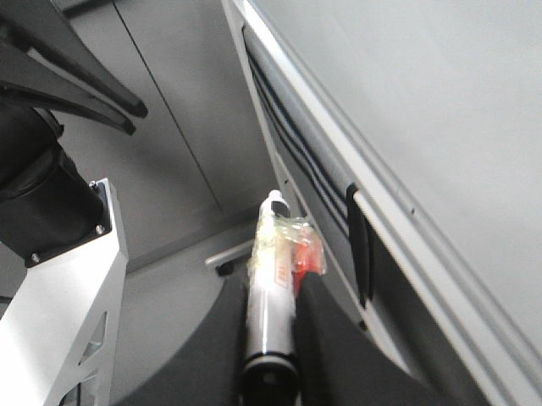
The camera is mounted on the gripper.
Subtracting the depth of point column 254, row 349 from that of point column 206, row 256 gives 1.222 meters.
Point column 414, row 105 has a depth from the camera of 0.227 meters.
The camera's distance to point column 82, row 73 comes out to 0.190 meters.
In this image, the depth of point column 240, row 246 is roughly 1.255 meters.
For point column 156, row 287 versus point column 412, row 79, closer to the camera is point column 412, row 79.
